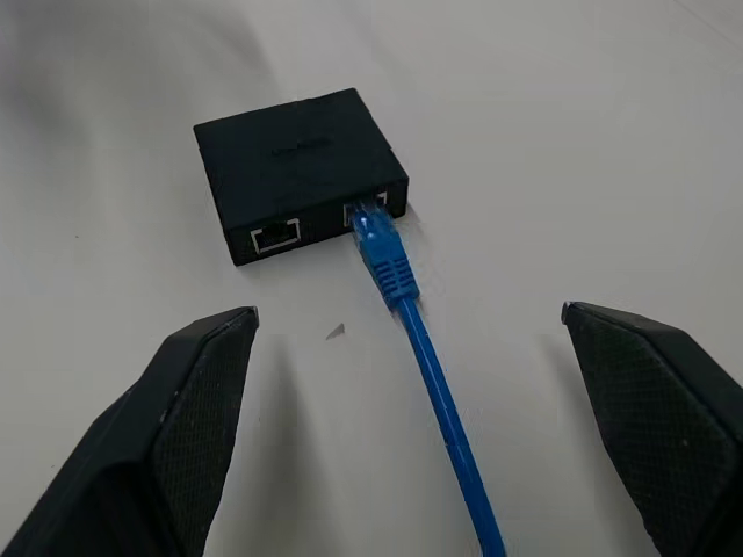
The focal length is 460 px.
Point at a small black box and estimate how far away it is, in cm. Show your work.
Pixel: (287, 165)
Edges: (214, 196), (388, 145)
Size in pixels = √((388 − 214)² + (196 − 145)²) = 181 px
True size ≈ 5.7 cm
Depth = focal length × true size / size in pixels = 460 × 5.7 / 181 = 14.5 cm
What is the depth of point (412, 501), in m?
0.106
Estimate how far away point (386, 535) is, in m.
0.102
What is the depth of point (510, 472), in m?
0.107
